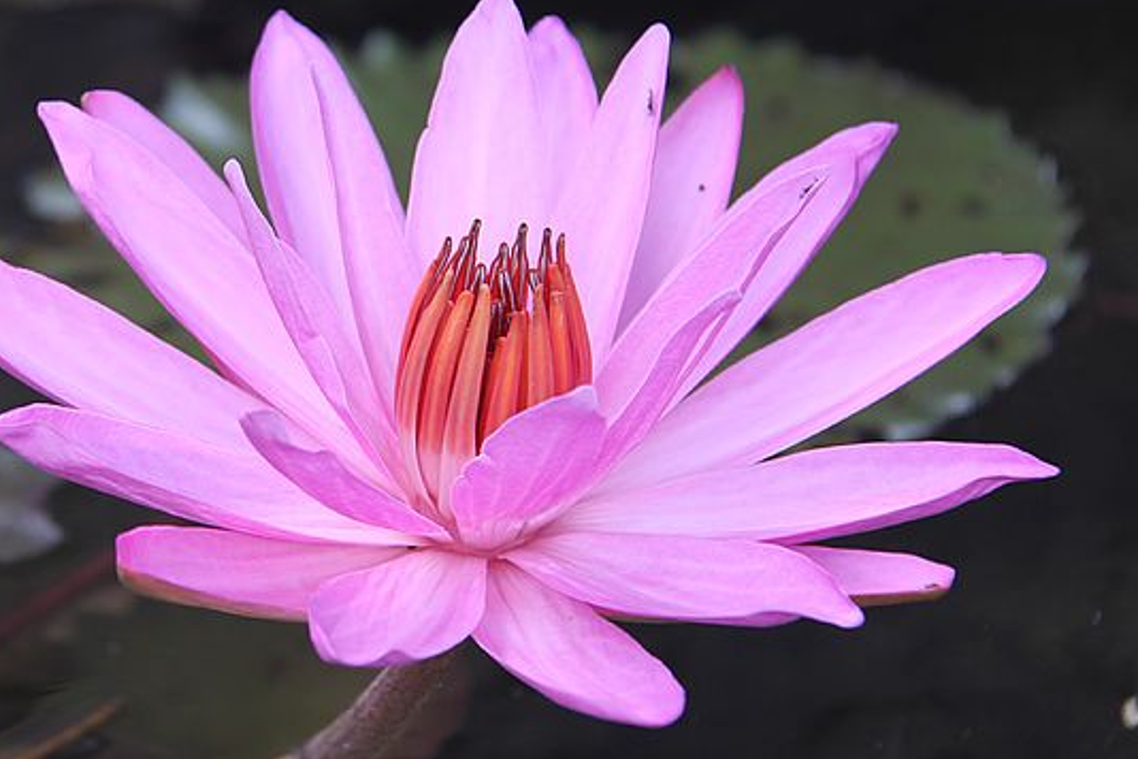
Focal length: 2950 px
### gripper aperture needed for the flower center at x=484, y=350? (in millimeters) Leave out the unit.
23

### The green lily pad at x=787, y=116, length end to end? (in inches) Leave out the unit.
7.8

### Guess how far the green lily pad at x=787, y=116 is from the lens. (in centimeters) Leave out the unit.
57.0

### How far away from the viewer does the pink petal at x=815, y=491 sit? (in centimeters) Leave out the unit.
37.9

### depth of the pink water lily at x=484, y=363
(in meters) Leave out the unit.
0.387

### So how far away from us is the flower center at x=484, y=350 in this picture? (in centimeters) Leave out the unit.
38.7

